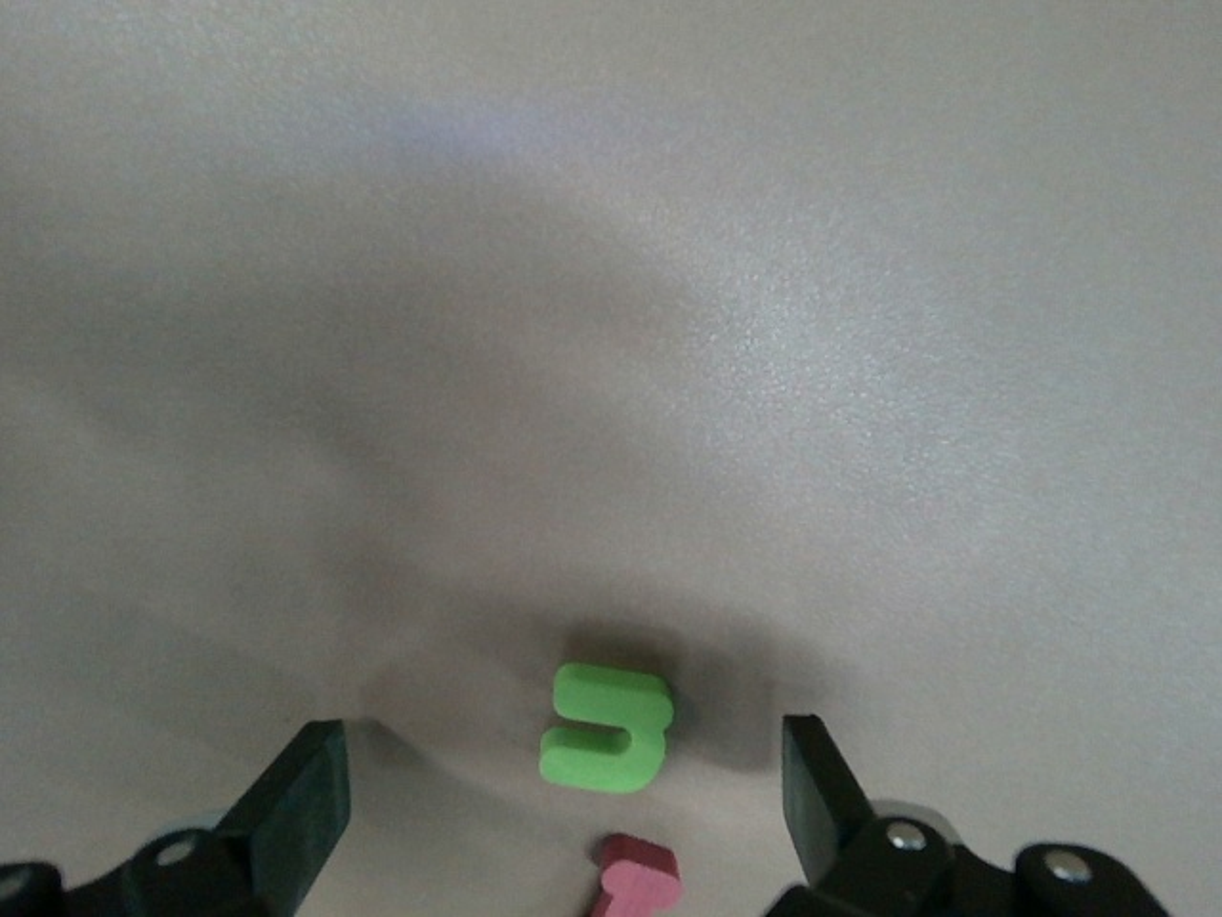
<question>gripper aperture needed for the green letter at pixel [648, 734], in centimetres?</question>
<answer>2.1 cm.</answer>
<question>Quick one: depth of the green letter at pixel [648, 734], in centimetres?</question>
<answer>14.7 cm.</answer>
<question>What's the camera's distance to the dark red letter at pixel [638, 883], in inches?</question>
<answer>6.0 in.</answer>
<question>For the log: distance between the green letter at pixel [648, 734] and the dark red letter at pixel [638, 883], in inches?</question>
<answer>1.3 in.</answer>
